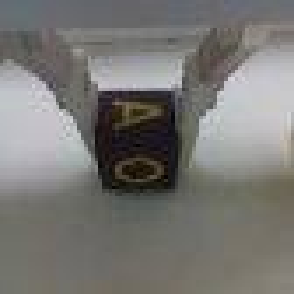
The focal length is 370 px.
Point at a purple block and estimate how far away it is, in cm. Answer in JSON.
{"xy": [141, 148], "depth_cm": 15.8}
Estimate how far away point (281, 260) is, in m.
0.155
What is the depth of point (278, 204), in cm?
17.0
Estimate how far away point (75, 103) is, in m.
0.146
